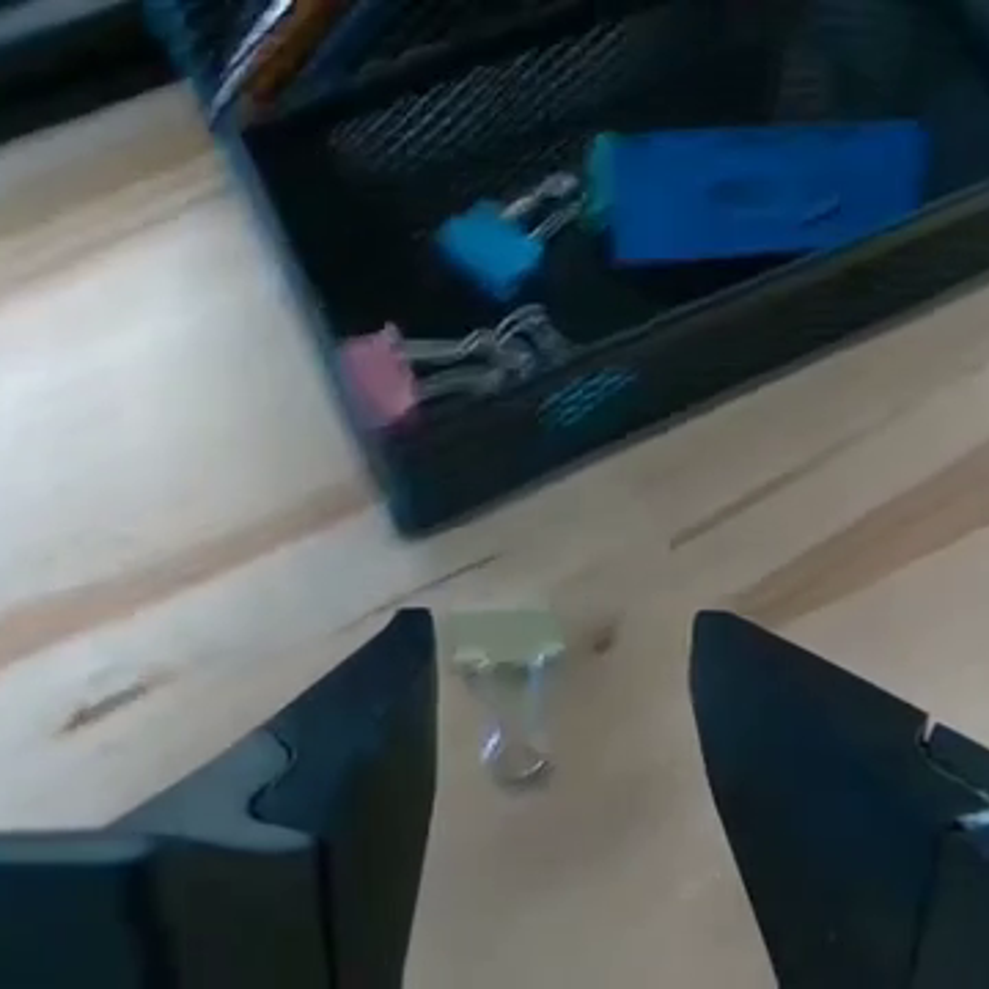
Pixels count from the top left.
If a plate must go to the right of both the blue block near x=756, y=188 and the pink clip near x=399, y=372 in the image, which one must it go beside, the pink clip near x=399, y=372 or the blue block near x=756, y=188?
A: the pink clip
B: the blue block
Answer: B
A list of the two items meant to run from left to right was accidentally written right to left. Which item heads that mistaken list, the blue block near x=756, y=188 or the pink clip near x=399, y=372?
A: the blue block
B: the pink clip
Answer: A
